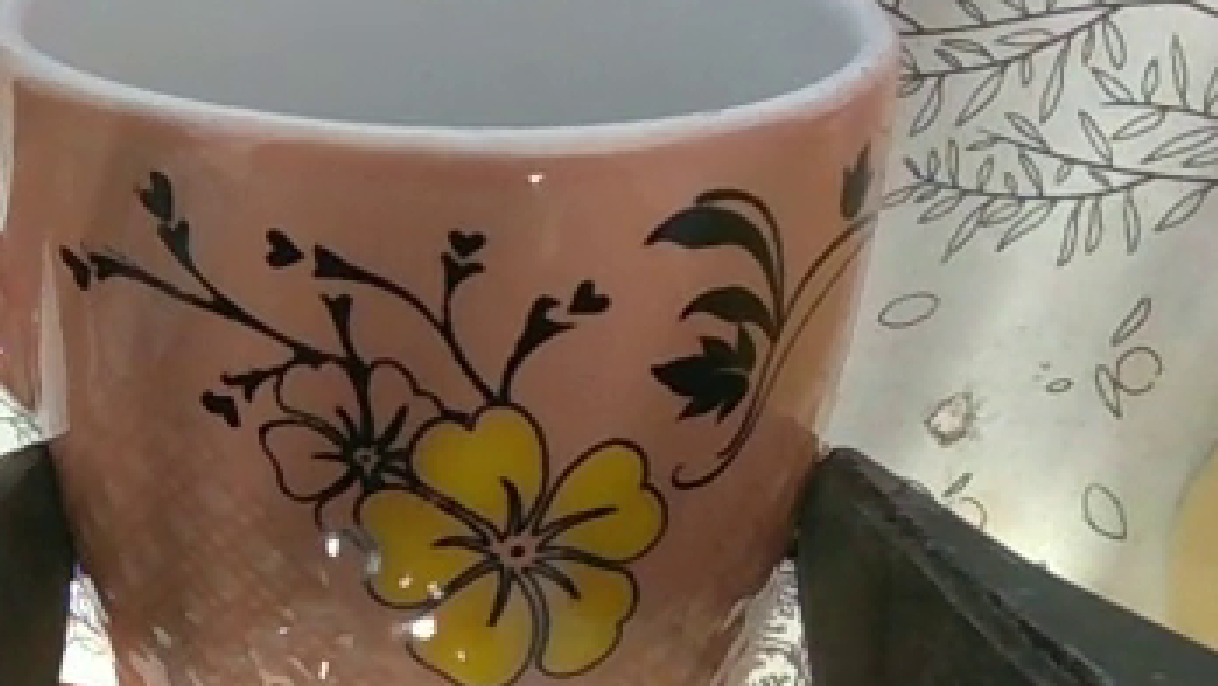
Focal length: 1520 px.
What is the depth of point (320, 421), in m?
0.112
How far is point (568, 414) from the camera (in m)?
0.112
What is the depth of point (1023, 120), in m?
0.183
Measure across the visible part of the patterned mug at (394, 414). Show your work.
Real span ≈ 7.8 cm
Edge pixels: (98, 594), (885, 116)
Span in the image = √((885 - 98)² + (594 - 116)²) = 921 px
